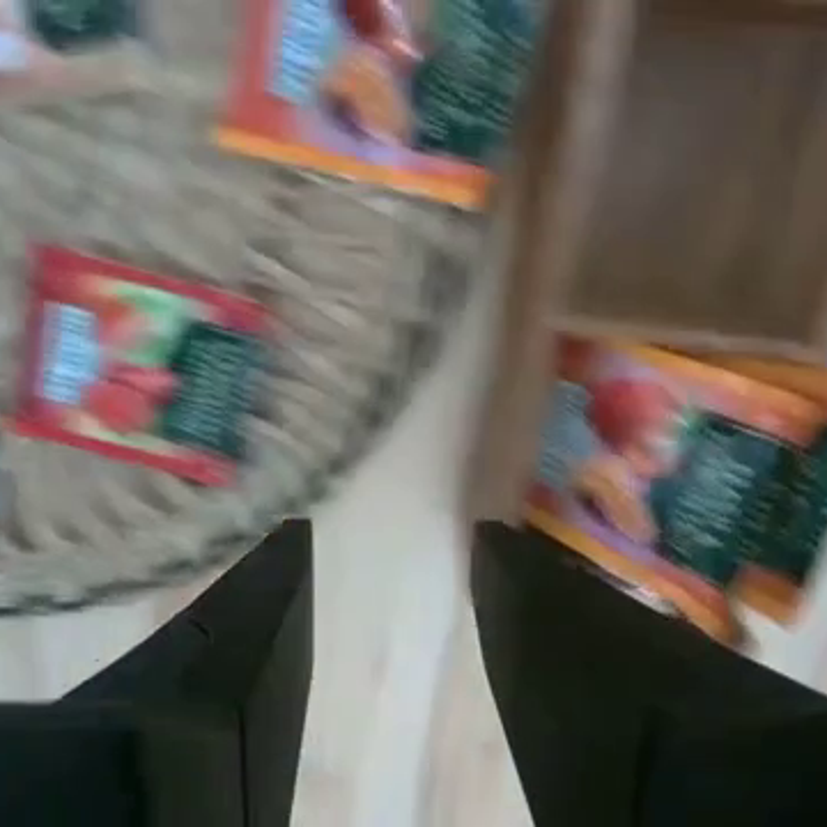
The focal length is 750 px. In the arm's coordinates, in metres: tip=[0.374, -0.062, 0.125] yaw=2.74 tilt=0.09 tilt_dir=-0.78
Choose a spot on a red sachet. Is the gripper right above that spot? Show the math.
Red sachet: at (136, 375)
Where the gripper would land: (393, 347)
Offset right in the image ≈ -0.079 m
Offset up in the image ≈ -0.010 m
Image right, in the arm's axes = (cos(yaw), sin(yaw)) = (cos(2.74), sin(2.74)) = (-0.920, 0.391)
Image up, in the arm's axes = (-sin(yaw), cos(yaw)) = (-0.391, -0.920)
Move = offset right * image right + offset up * image up = -0.079 * (-0.920, 0.391) + (-0.010) * (-0.391, -0.920) = (0.077, -0.022) m
Goal = tip + move = (0.374, -0.062) + (0.077, -0.022) = (0.451, -0.084) m
Length of the move = sqrt(0.077^2 + (-0.022)^2) = 0.080 m
Lined up (within 0.02 m)? 0.080 >= 0.02, so no
